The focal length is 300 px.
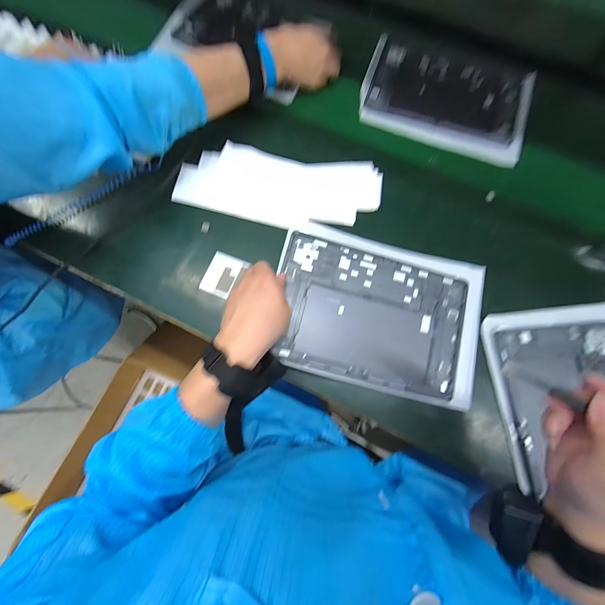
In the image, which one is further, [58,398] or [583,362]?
[58,398]

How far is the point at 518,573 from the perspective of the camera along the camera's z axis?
11.56 inches

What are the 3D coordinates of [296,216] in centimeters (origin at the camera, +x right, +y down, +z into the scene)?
(-1.0, -13.3, 46.2)

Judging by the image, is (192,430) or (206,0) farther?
(206,0)

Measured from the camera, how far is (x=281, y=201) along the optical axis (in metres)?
0.471

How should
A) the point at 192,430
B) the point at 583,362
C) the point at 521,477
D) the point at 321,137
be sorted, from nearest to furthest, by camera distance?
the point at 192,430
the point at 521,477
the point at 583,362
the point at 321,137

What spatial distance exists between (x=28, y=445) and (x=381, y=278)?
4.264ft

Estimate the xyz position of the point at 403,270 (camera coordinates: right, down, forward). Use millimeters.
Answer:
(141, -44, 419)

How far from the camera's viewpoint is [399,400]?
0.412m

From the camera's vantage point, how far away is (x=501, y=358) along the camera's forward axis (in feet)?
1.312

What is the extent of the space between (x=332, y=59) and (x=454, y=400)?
0.575 metres

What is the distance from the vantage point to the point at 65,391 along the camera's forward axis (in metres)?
1.027

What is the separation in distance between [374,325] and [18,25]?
2.610 feet

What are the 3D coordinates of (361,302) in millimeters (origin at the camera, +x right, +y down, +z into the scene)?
(79, 0, 402)

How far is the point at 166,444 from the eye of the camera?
27.6 centimetres

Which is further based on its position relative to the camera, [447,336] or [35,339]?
[35,339]

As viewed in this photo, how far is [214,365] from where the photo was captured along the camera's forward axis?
0.293 metres

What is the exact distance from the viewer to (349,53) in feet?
1.801

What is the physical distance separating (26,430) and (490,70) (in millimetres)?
1608

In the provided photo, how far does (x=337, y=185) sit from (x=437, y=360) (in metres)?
0.302

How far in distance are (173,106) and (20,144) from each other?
0.169m

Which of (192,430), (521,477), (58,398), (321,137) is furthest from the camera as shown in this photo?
(58,398)

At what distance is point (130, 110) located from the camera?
1.177ft
